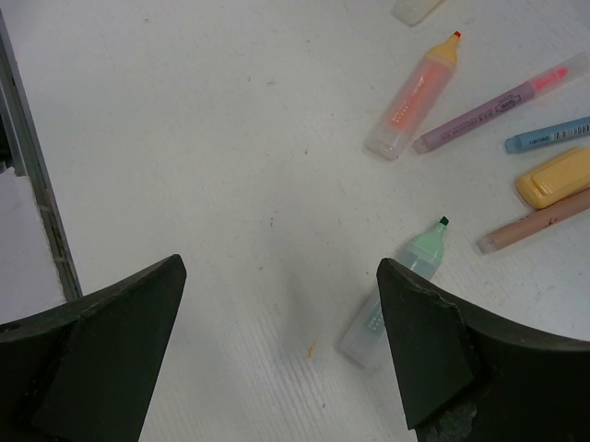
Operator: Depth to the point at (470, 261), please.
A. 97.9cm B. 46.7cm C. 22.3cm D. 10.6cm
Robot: C
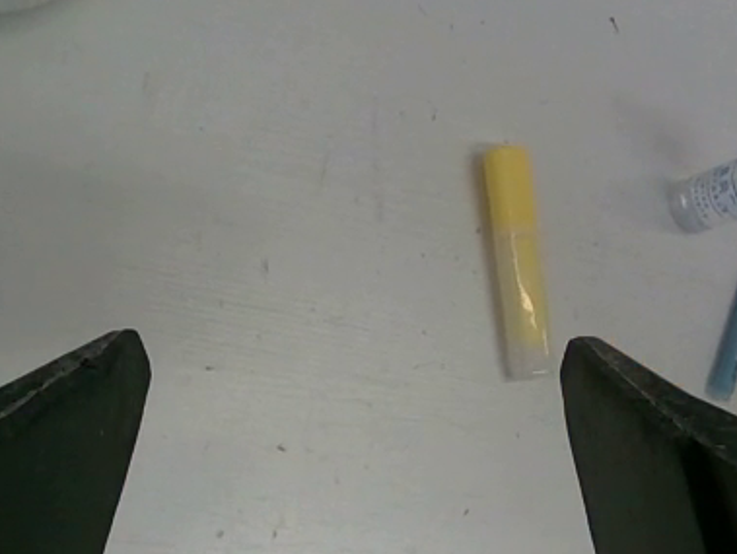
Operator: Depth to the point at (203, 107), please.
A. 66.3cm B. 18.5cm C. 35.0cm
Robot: C
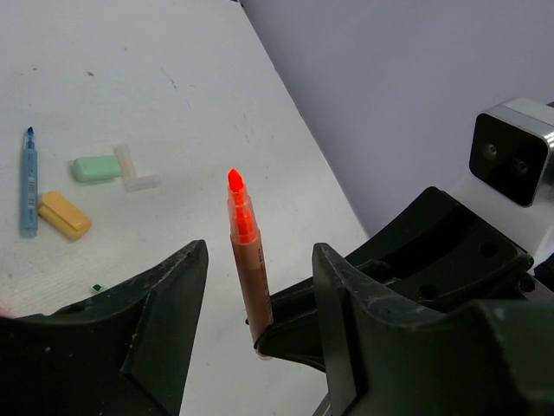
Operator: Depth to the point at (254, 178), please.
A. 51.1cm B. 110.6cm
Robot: A
